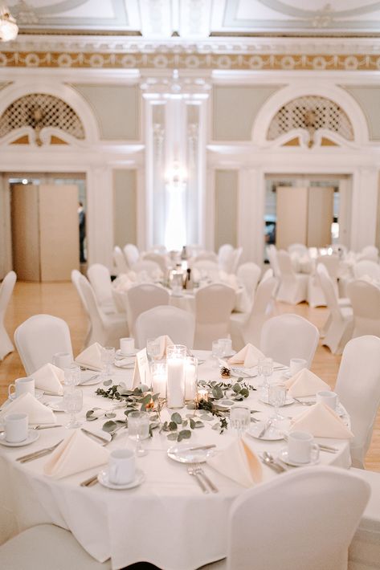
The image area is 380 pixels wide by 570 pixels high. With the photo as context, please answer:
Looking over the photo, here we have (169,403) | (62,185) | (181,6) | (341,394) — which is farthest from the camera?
(62,185)

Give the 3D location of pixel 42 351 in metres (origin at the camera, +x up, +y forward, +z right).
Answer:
(-0.40, 3.31, -0.88)

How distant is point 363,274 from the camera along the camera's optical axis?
24.3 ft

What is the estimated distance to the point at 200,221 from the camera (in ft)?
37.1

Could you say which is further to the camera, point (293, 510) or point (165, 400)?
point (165, 400)

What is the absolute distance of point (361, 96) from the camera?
11219 mm

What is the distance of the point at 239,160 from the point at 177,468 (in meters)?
10.0

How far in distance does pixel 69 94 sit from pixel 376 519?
10.6 meters

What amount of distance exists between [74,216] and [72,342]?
20.4 ft

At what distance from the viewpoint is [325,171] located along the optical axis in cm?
1139

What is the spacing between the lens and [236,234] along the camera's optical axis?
11.6 m

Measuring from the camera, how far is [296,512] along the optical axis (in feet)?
5.02

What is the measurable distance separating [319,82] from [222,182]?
278 centimetres

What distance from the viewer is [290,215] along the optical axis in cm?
1209

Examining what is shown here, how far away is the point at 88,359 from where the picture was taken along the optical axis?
117 inches

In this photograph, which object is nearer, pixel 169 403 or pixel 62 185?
pixel 169 403

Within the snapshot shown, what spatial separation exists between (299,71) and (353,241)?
363cm

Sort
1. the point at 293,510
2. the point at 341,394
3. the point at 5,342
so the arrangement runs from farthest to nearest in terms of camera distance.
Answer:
the point at 5,342, the point at 341,394, the point at 293,510

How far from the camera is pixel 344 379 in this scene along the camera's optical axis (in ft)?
9.50

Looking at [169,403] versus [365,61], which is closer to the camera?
[169,403]

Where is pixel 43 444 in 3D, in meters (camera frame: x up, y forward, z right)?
(-0.60, 2.08, -0.55)

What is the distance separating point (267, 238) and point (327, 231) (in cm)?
133

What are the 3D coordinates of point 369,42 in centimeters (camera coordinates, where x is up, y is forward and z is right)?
(470, 1076, 348)
